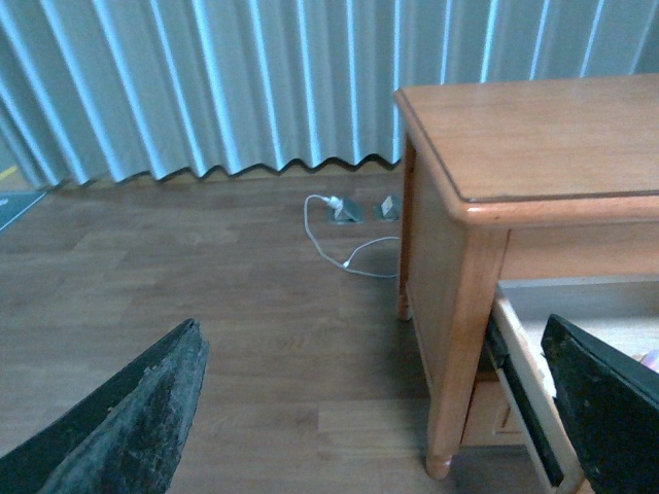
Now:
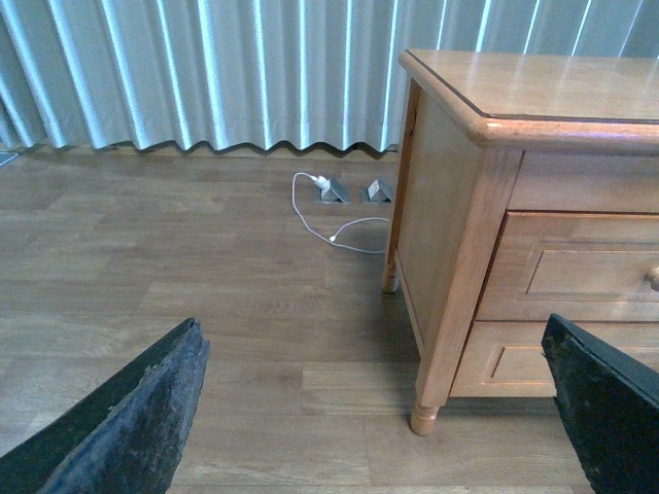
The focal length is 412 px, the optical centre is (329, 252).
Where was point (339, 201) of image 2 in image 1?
[352, 221]
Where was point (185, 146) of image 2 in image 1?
[200, 173]
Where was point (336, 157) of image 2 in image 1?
[349, 172]
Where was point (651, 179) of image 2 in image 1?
[651, 244]
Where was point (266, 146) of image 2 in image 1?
[278, 167]
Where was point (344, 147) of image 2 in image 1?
[356, 161]
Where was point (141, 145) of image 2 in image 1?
[158, 175]
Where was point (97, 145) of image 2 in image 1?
[117, 178]
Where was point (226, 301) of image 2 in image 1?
[242, 338]
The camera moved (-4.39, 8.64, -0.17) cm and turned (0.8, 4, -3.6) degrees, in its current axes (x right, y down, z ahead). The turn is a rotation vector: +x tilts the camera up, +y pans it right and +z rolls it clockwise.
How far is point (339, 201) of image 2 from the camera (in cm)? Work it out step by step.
Same point in image 1: (352, 221)
Lens distortion: small
Corrected for the turn = (352, 221) rotated by (-0.8, -4, 3.6) degrees = (325, 227)
Shift in y = 227 - 201 = 26 px
Pixels from centre = 227 - 252 = -25 px
Depth = (focal length * move down - pixels from centre * move ahead) / shift = (412 * 8.64 - (-25) * (-0.17)) / 26 = (3559.68 - 4.25) / 26 = 3555.43 / 26 = 136.7 cm
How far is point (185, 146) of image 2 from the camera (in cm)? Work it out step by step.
Same point in image 1: (200, 173)
Lens distortion: small
Corrected for the turn = (200, 173) rotated by (-0.8, -4, 3.6) degrees = (173, 168)
Shift in y = 168 - 146 = 22 px
Pixels from centre = 168 - 252 = -84 px
Depth = (focal length * move down - pixels from centre * move ahead) / shift = (412 * 8.64 - (-84) * (-0.17)) / 22 = (3559.68 - 14.28) / 22 = 3545.4 / 22 = 161.2 cm
